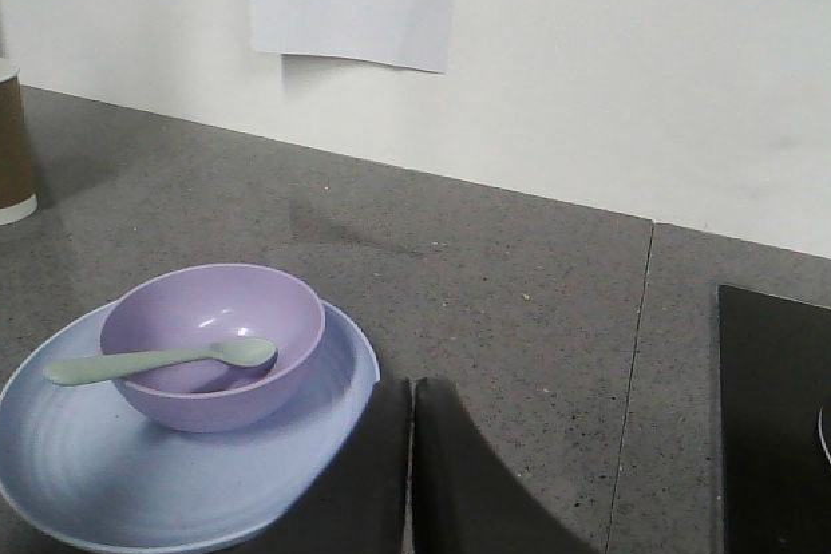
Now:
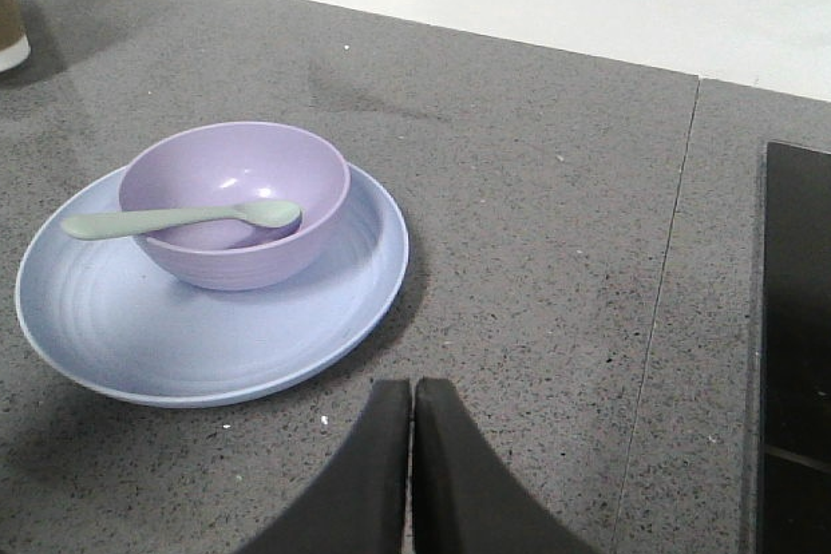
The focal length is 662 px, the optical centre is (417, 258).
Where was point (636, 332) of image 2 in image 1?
[602, 475]
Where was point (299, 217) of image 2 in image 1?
[274, 355]
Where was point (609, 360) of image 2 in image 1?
[577, 504]
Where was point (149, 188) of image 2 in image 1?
[129, 329]
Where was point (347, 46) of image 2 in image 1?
[326, 186]
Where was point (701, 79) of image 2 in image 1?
[655, 223]
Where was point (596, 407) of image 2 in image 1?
out of view
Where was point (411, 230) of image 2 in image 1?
[383, 368]
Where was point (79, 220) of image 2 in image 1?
[60, 364]
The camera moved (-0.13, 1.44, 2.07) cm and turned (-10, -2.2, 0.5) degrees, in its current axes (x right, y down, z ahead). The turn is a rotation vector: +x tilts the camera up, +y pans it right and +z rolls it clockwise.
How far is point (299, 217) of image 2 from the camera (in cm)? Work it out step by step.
Same point in image 1: (274, 355)
Lens distortion: small
With the camera's turn undone = (274, 355) rotated by (10, 2.2, -0.5) degrees = (302, 240)
Disparity in y = 240 - 217 = 23 px
Pixels from centre = 240 - 258 = -18 px
Depth = (focal length * move down - pixels from centre * move ahead) / disparity = (662 * 1.44 - (-18) * 2.07) / 23 = (953.28 - (-37.26)) / 23 = 990.54 / 23 = 43.1 cm
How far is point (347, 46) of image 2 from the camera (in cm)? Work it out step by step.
Same point in image 1: (326, 186)
Lens distortion: small
With the camera's turn undone = (326, 186) rotated by (10, 2.2, -0.5) degrees = (348, 67)
Disparity in y = 67 - 46 = 21 px
Pixels from centre = 67 - 258 = -191 px
Depth = (focal length * move down - pixels from centre * move ahead) / disparity = (662 * 1.44 - (-191) * 2.07) / 21 = (953.28 - (-395.37)) / 21 = 1348.65 / 21 = 64.2 cm
